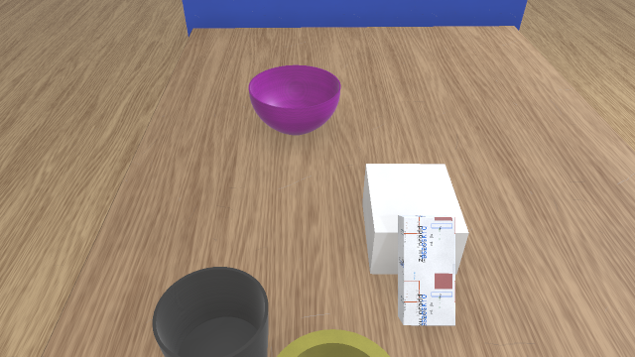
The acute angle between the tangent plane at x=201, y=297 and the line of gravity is 4°.
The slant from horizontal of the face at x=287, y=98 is 50°.
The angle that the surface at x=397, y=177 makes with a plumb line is 90°.
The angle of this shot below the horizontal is 39°.
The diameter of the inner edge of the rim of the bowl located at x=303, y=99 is 11.3 cm.
